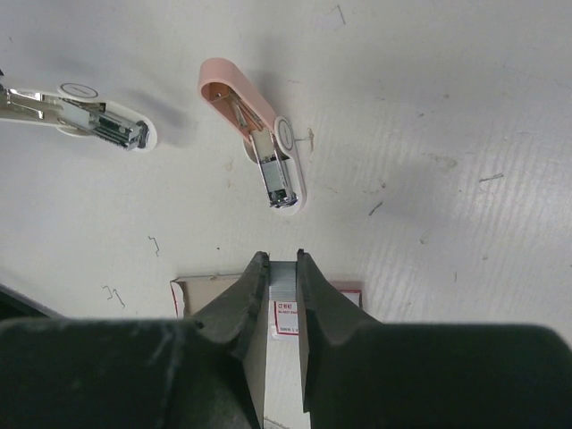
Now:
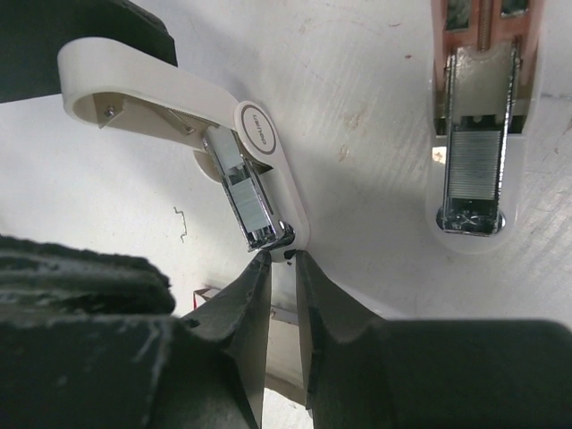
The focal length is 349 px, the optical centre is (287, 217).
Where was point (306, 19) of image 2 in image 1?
[195, 122]
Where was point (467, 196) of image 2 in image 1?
[275, 189]
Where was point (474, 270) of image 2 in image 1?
[298, 223]
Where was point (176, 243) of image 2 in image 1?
[151, 257]
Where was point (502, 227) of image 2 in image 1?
[299, 199]
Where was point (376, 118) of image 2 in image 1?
[238, 163]
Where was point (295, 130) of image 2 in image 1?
[203, 176]
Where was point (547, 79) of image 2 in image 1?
[297, 133]
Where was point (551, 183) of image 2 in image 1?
[313, 175]
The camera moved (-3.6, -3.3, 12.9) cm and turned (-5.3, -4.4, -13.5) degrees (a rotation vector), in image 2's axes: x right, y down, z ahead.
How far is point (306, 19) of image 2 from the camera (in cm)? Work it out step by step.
In image 1: (195, 122)
Lens distortion: small
Without the rotation = (195, 122) rotated by (5.3, 4.4, 13.5) degrees = (249, 72)
Disparity in x = 249 − 306 = -57 px
Pixels from centre = 249 − 287 = -38 px
Depth = (focal length × move right − pixels from centre × move ahead) ÷ disparity = (349 × (-3.6) − (-38) × 12.9) ÷ (-57) = (-1256.4 − (-490.2)) ÷ (-57) = -766.2 ÷ (-57) = 13.4 cm
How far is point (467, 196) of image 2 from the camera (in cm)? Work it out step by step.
In image 1: (275, 189)
Lens distortion: small
Without the rotation = (275, 189) rotated by (5.3, 4.4, 13.5) degrees = (312, 158)
Disparity in x = 312 − 467 = -155 px
Pixels from centre = 312 − 287 = 25 px
Depth = (focal length × move right − pixels from centre × move ahead) ÷ disparity = (349 × (-3.6) − 25 × 12.9) ÷ (-155) = (-1256.4 − 322.5) ÷ (-155) = -1578.9 ÷ (-155) = 10.2 cm
